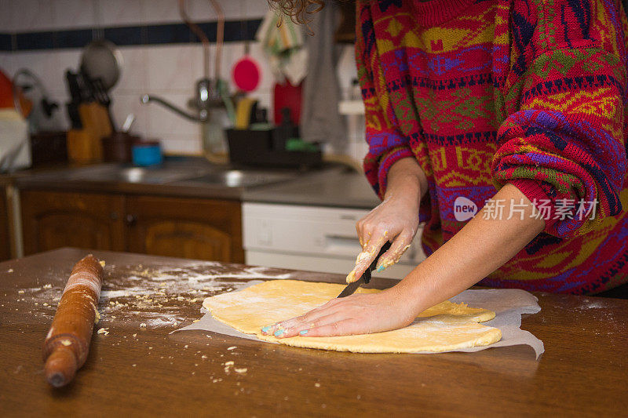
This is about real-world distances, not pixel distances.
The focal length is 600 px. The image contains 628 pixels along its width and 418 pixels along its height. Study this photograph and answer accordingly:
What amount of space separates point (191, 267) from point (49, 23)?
2.28m

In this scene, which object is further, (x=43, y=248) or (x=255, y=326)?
(x=43, y=248)

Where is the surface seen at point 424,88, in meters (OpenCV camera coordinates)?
(0.20, -0.22, 1.09)

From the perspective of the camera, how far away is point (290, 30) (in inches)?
90.6

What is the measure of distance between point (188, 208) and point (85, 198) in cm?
46

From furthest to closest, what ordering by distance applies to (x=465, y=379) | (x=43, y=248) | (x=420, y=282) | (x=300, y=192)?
(x=43, y=248), (x=300, y=192), (x=420, y=282), (x=465, y=379)

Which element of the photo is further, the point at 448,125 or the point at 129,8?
the point at 129,8

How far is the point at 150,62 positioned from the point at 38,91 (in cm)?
68

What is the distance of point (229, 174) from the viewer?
244 centimetres

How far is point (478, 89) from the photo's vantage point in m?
1.00

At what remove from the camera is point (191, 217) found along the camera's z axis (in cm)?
204

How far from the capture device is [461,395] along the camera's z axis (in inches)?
25.2

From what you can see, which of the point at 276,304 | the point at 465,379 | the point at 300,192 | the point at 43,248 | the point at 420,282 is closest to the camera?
the point at 465,379

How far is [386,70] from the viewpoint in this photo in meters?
1.14

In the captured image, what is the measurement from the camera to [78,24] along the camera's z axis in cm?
286

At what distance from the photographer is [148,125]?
2775 millimetres

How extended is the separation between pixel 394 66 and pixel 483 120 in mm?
221

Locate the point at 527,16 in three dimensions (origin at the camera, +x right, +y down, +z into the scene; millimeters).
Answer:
(296, -269, 833)

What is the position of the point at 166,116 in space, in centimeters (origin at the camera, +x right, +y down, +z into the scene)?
(-67, -42, 272)

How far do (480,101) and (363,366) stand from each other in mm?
511

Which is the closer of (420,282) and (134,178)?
(420,282)

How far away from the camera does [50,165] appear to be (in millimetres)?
2695

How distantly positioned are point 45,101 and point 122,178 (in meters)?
0.71
